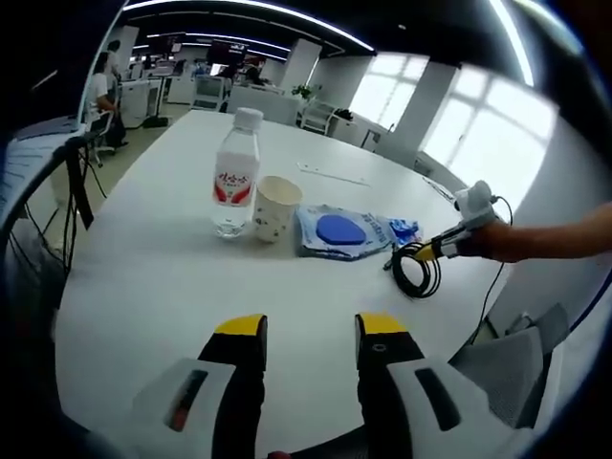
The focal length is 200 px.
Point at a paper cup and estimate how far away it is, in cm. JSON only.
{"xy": [275, 207], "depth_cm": 25.0}
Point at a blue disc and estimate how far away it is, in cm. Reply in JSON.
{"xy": [339, 231], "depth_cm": 36.8}
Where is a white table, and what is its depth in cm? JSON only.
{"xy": [172, 287], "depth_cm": 18.4}
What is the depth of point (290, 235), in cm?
33.1
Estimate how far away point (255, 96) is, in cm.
95.4
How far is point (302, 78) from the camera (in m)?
4.539
